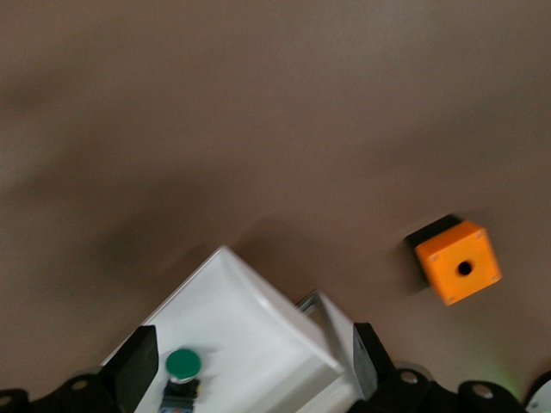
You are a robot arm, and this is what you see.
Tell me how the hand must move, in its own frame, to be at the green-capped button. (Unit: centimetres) left 9.1, down 13.6 and forward 19.4
